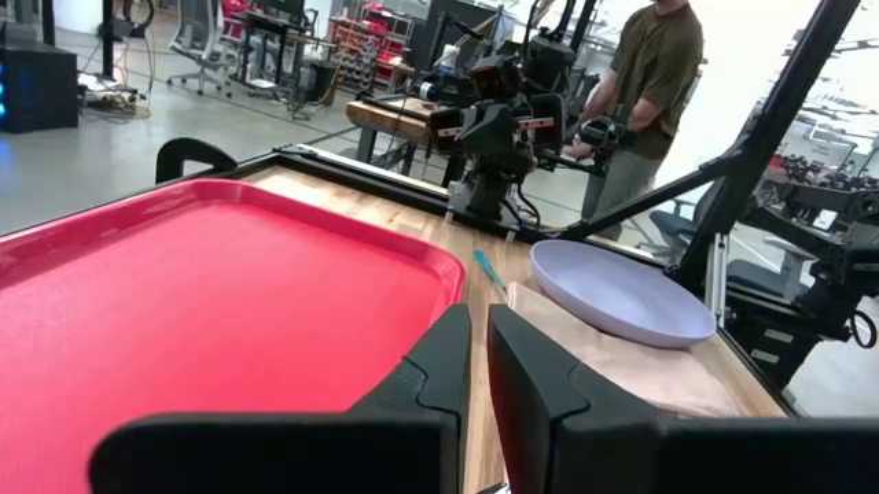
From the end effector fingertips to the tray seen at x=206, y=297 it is 0.345 m.
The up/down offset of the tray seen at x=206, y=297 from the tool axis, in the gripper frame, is 0.112 m down.
